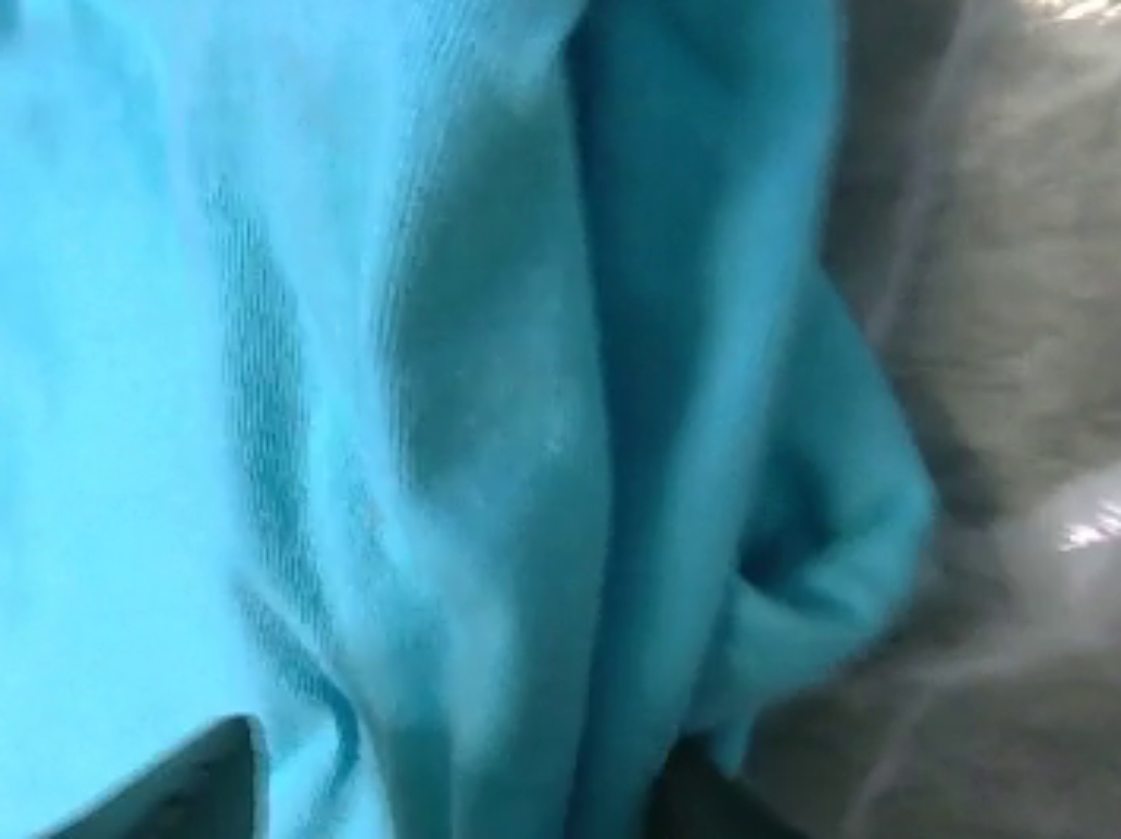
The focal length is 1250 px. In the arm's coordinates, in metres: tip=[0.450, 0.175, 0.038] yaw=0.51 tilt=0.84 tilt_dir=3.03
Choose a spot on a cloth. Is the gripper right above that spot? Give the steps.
Cloth: at (543, 789)
Spot straight below the gripper: (444, 746)
Gap right in the image ≈ 0.025 m
Gap up in the image ≈ 0.009 m (as if seen from straight overhead; perspective puts the point's pixel below the landing spot)
Image right, in the arm's axes = (cos(yaw), sin(yaw)) = (cos(0.51), sin(0.51)) = (0.873, 0.488)
Image up, in the arm's axes = (-sin(yaw), cos(yaw)) = (-0.488, 0.873)
Move = gap right * image right + gap up * image up = 0.025 * (0.873, 0.488) + 0.009 * (-0.488, 0.873) = (0.017, 0.020) m
Target = tip + move = (0.450, 0.175) + (0.017, 0.020) = (0.467, 0.195) m
Length of the move = sqrt(0.017^2 + 0.020^2) = 0.026 m
Lined up (within 0.02 m)? 0.026 >= 0.02, so no
